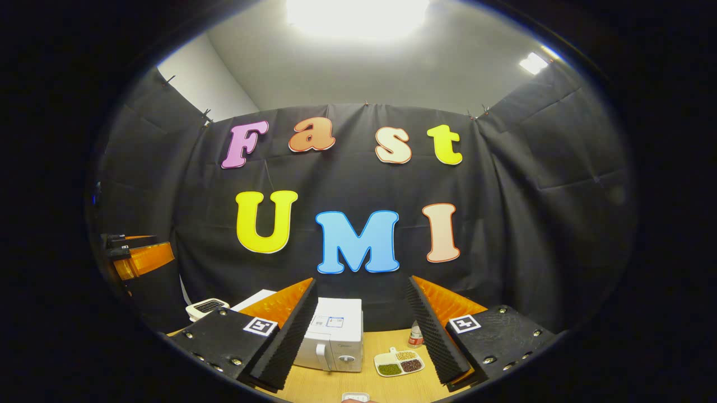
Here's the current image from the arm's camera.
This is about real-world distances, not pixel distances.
[INFO] the spot at pixel (426, 90) / the spot at pixel (287, 77) distance: 159 cm.
[INFO] the spot at pixel (338, 327) observed depth: 39 cm.
[INFO] the spot at pixel (426, 90) compared to the spot at pixel (447, 279), nearer: The spot at pixel (447, 279).
[INFO] camera range to the spot at pixel (451, 102): 162 cm.
[INFO] the spot at pixel (223, 286) distance to camera: 61 cm.
[INFO] camera-to-spot at pixel (287, 77) distance: 138 cm.
[INFO] the spot at pixel (364, 74) distance to camera: 141 cm.
